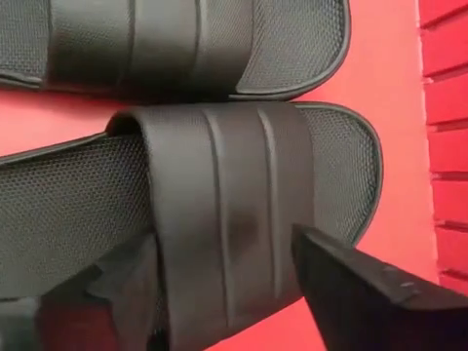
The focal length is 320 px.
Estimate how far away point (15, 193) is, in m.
0.114
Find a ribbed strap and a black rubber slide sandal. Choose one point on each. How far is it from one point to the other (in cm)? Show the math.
Ribbed strap: pixel (230, 149), depth: about 11.2 cm
Black rubber slide sandal: pixel (129, 49), depth: about 10.5 cm
Difference in the image plane: about 4.8 cm
Depth difference = 11.2 - 10.5 = 0.7 cm
Total distance = sqrt(difference in the image plane^2 + depth difference^2) = sqrt(4.8^2 + 0.7^2) = 4.9 cm
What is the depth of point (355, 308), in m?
0.070
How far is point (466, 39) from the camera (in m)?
0.179
